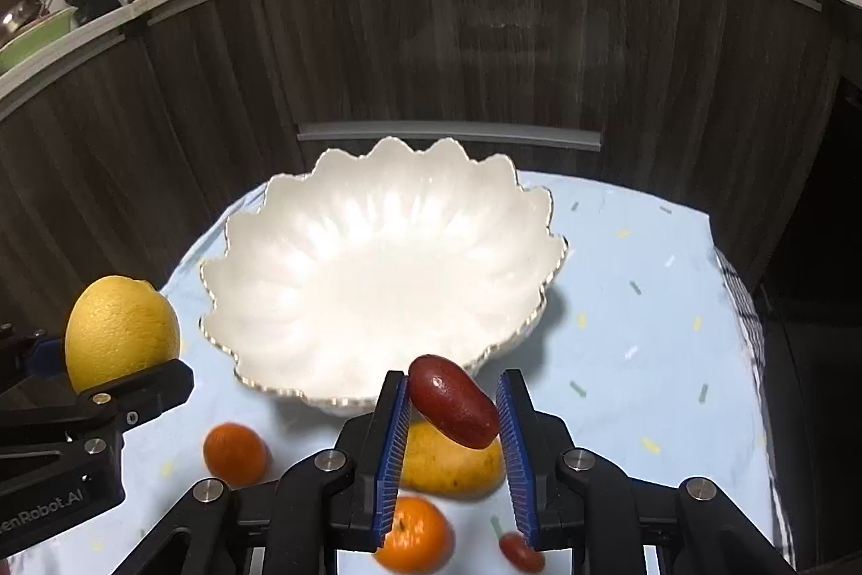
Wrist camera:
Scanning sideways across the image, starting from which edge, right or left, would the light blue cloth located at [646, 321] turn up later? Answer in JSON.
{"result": "left"}

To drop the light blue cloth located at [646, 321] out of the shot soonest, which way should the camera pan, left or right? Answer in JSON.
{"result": "left"}

